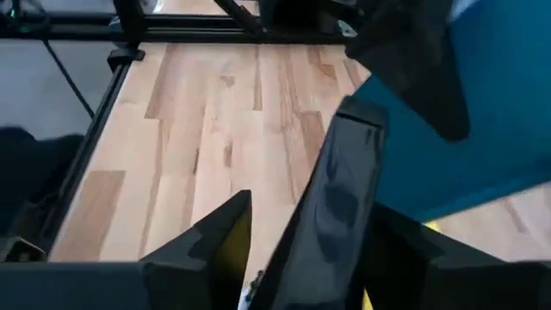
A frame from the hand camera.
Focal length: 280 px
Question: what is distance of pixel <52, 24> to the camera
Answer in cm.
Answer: Approximately 53.4 cm.

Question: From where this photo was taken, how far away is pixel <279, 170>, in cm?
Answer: Approximately 37.0 cm.

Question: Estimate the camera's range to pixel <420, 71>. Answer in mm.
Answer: Approximately 148 mm.

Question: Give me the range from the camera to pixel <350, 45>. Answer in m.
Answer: Approximately 0.172 m.

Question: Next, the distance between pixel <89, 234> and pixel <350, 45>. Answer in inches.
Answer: Approximately 12.5 in.

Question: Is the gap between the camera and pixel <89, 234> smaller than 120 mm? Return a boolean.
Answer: False

